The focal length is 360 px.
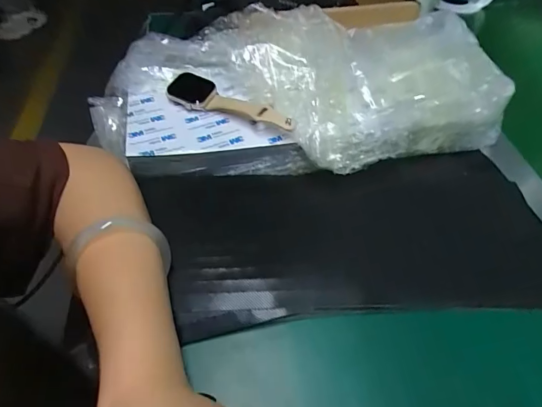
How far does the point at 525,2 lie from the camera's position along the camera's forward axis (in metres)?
0.920

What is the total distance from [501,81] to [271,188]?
0.732 ft

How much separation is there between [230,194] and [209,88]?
10.2cm

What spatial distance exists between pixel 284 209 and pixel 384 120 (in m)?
0.133

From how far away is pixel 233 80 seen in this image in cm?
35.7

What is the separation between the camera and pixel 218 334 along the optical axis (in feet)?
0.822

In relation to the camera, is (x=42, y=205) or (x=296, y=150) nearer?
(x=42, y=205)

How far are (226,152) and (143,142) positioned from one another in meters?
0.070

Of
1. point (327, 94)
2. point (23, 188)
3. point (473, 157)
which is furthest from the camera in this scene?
point (473, 157)

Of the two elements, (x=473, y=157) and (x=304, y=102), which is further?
(x=473, y=157)

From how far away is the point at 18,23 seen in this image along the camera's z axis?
1.777 m

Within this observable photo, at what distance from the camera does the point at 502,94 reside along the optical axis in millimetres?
315

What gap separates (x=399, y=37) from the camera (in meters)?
0.377

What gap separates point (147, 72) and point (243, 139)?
0.395 feet

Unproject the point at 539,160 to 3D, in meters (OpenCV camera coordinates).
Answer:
(0.607, -0.096, 0.821)

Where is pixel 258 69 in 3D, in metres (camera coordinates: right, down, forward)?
(-0.011, -0.125, 0.338)

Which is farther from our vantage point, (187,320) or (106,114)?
(106,114)

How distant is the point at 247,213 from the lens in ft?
1.250

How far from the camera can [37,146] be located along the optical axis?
26.1 cm

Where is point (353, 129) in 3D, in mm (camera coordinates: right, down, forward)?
(73, -65, 321)

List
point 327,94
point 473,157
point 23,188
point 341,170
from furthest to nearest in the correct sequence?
point 473,157, point 327,94, point 341,170, point 23,188

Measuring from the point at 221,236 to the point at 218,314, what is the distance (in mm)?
152

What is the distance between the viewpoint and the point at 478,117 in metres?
0.326
